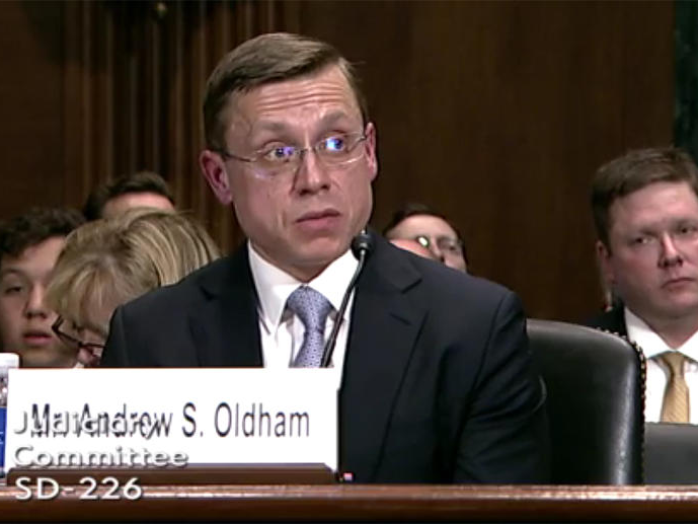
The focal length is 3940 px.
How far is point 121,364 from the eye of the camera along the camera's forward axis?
19.8 ft

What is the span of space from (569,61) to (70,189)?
5.17ft

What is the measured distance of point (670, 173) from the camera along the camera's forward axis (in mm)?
9390

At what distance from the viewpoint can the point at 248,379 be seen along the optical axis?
14.3ft

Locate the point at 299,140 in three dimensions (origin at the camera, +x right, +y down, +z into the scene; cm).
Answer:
(-8, -19, 602)

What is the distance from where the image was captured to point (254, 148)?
6090mm

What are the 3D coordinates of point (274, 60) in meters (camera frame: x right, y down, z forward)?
(-0.12, -0.31, 6.08)

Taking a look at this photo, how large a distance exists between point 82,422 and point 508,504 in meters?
0.70

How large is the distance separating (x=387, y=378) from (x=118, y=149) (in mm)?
6295

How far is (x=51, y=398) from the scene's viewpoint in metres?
4.46

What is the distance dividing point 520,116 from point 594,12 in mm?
387

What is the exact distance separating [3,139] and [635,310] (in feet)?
11.5

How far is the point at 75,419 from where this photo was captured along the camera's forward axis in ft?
14.5

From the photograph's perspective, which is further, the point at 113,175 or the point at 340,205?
the point at 113,175

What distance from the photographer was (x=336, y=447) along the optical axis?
4.34m

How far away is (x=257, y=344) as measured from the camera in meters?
6.02

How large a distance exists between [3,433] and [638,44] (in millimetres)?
6628

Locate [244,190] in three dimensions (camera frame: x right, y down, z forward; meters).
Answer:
(-0.16, -0.11, 6.14)

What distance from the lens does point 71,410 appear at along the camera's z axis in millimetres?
4442

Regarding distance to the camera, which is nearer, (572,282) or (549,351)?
(549,351)

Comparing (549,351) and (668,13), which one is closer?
(549,351)
